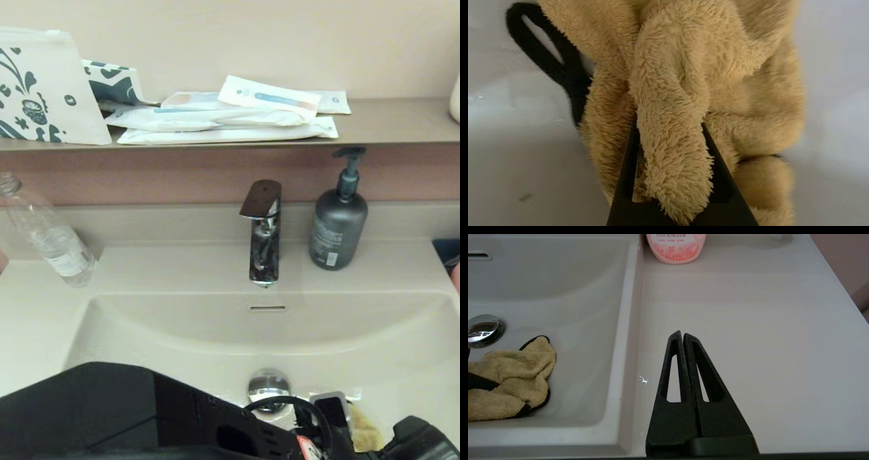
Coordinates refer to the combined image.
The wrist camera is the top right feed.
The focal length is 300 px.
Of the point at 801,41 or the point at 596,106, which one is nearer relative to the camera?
the point at 596,106

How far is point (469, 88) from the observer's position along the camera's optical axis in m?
0.136

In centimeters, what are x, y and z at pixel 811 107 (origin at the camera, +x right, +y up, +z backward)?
(8.0, 0.3, -17.5)

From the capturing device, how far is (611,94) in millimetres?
127

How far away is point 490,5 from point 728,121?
120mm

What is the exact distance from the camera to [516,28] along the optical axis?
13.5cm

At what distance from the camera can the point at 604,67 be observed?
12.9 centimetres

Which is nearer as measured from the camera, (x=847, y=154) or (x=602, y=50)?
(x=602, y=50)

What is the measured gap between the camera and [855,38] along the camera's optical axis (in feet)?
0.566

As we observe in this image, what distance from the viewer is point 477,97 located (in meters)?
0.137

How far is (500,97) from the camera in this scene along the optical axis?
14.0 cm

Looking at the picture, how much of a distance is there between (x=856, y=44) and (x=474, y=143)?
21.0 centimetres

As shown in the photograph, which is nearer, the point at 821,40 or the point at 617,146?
the point at 617,146

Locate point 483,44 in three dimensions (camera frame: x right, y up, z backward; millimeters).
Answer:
(-87, 32, -133)

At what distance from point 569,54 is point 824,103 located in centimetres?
14.2

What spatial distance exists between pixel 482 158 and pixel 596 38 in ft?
0.281

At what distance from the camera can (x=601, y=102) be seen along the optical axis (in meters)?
0.126
